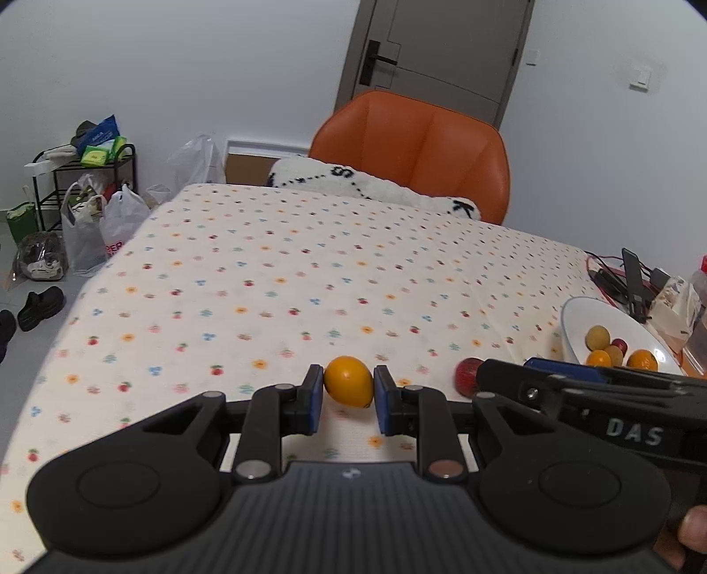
The orange chair seen at (411, 149) or the small orange fruit seen at (348, 381), which one's closer?
the small orange fruit
What depth does the camera see the red fruit seen at (466, 375) at? In m, please.
0.194 m
Find out if the white cushion seen at (375, 187) is farther than 0.4 m from the camera
Yes or no?
yes
Could you figure out which of the point at (196, 82) and the plate seen at (578, 320) is farther away?
the point at (196, 82)
